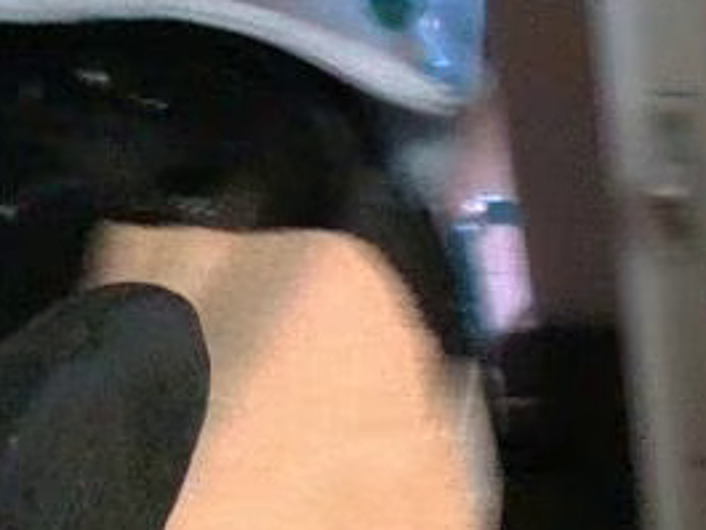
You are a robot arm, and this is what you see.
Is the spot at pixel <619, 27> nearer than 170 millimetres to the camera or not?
No.
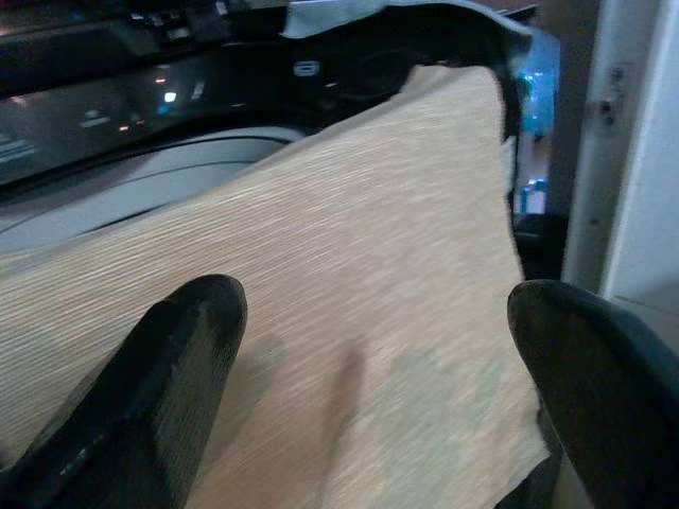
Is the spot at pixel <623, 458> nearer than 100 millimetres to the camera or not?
Yes.
